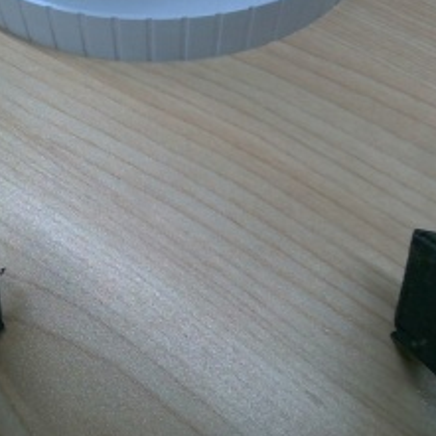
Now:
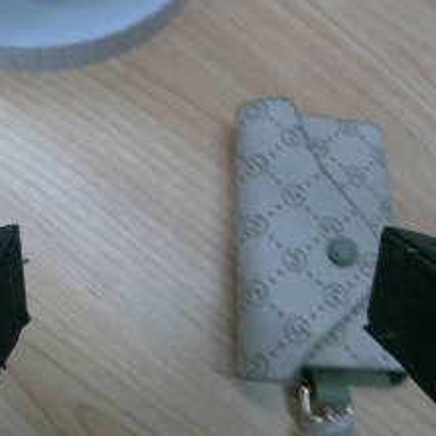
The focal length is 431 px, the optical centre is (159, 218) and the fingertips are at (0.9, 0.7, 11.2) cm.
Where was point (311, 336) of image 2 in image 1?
out of view
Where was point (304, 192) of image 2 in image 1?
out of view
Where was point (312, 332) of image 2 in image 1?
out of view
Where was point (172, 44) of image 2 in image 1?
[354, 20]
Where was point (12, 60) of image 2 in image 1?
[144, 42]
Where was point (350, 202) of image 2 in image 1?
out of view
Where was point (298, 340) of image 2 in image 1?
out of view
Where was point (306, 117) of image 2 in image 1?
out of view
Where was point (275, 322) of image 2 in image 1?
out of view
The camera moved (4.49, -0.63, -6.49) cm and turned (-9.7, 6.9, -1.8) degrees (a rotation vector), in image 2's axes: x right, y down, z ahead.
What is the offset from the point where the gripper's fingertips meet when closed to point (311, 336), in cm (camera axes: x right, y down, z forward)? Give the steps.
Match in image 1: out of view, so can't triangulate
Depth by eye ≈ 13.9 cm
Right of the camera = (x − centre x) × depth ÷ focal length = (311 − 159) × 13.9 ÷ 431 = 4.9 cm
Down from the camera = (y − centre y) × depth ÷ focal length = (336 − 218) × 13.9 ÷ 431 = 3.8 cm
From the fingertips = (right, down, depth) − fingertips = (4.9, 3.8, 13.9) − (0.9, 0.7, 11.2) = (4.0, 3.1, 2.7) cm
Between the fingers? no
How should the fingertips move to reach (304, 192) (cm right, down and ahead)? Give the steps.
Match in image 1: out of view, so can't triangulate
Depth by eye ≈ 15.7 cm
Right of the camera = (x − centre x) × depth ÷ focal length = (304 − 159) × 15.7 ÷ 431 = 5.3 cm
Down from the camera = (y − centre y) × depth ÷ focal length = (192 − 218) × 15.7 ÷ 431 = -0.9 cm
From the fingertips = (right, down, depth) − fingertips = (5.3, -0.9, 15.7) − (0.9, 0.7, 11.2) = (4.4, -1.6, 4.5) cm
Between the fingers? no
